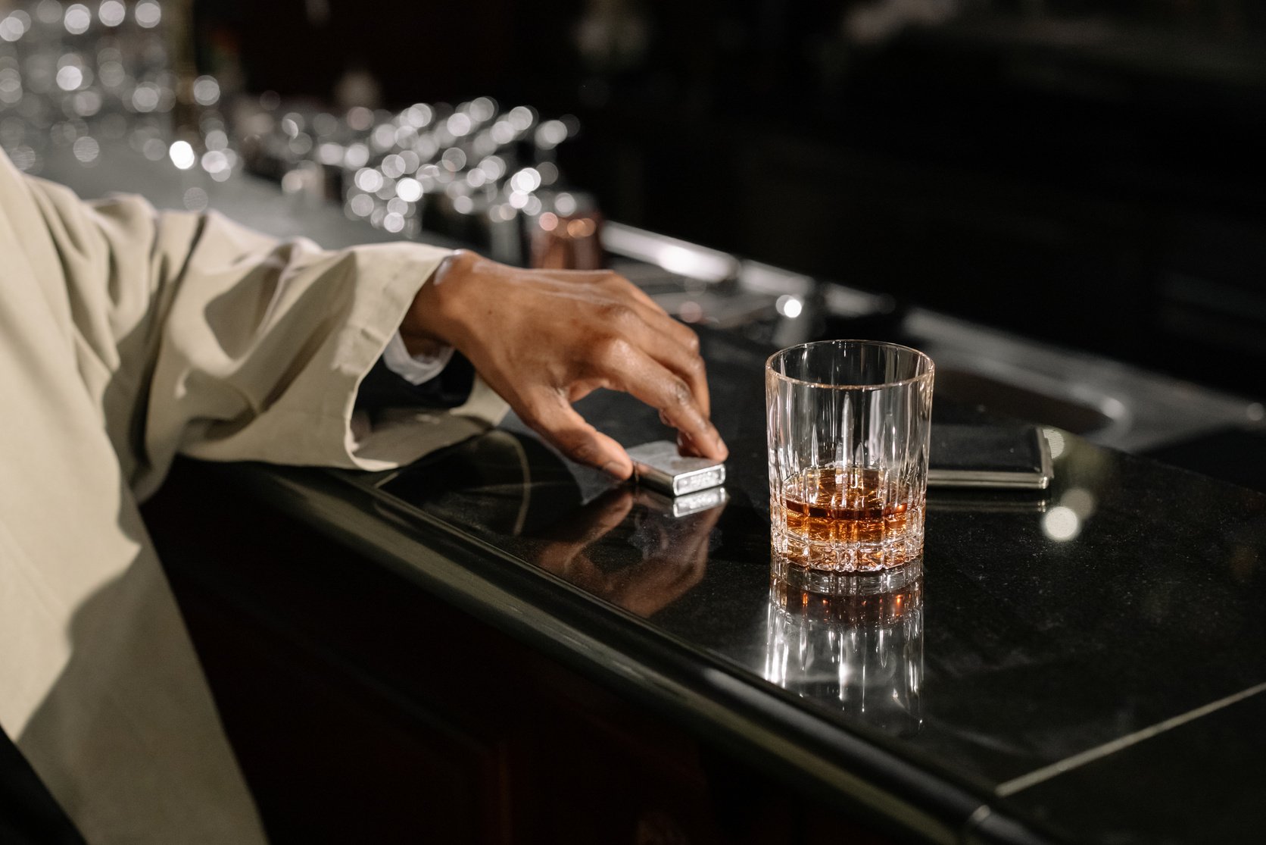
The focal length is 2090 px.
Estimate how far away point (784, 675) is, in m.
0.772
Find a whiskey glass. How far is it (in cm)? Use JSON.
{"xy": [849, 452], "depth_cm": 85.4}
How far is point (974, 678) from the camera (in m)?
0.764
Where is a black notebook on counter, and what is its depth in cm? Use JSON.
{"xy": [989, 456], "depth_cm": 93.0}
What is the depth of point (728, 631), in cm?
80.1
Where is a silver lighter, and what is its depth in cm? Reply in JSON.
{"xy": [674, 469], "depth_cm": 92.4}
